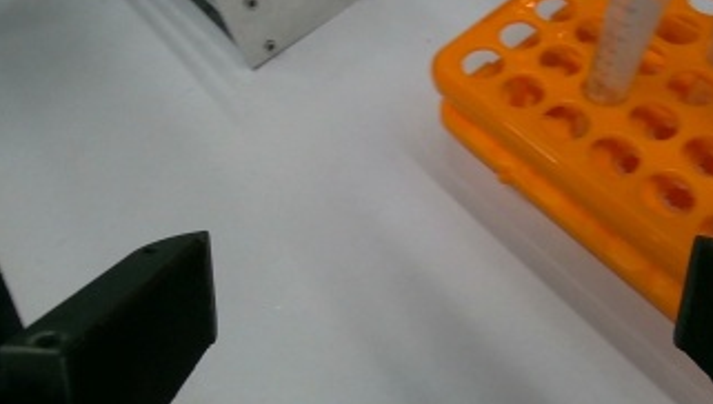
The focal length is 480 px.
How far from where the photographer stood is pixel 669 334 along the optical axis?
17.7cm

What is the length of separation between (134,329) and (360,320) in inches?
5.77

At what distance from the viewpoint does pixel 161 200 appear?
263mm

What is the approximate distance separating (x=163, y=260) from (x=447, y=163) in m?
0.18

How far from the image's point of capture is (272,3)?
277 mm

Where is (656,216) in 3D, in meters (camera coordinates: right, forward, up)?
(0.100, 0.153, -0.005)

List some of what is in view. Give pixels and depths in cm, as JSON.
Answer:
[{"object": "orange rack", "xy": [636, 178], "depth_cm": 16.1}]

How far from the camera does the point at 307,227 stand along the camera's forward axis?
0.24 metres

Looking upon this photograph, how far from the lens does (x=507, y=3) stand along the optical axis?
0.706 ft

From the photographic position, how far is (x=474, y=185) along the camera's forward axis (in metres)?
0.23

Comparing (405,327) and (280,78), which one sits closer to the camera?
(405,327)

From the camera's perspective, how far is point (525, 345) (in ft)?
0.61

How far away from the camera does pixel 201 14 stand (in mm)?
336

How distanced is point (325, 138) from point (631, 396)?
184 mm

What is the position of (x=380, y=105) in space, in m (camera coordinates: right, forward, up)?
(0.014, 0.265, 0.053)

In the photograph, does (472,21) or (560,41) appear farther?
(472,21)

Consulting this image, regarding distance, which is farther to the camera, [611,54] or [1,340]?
[1,340]

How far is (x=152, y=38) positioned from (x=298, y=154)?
6.02 inches
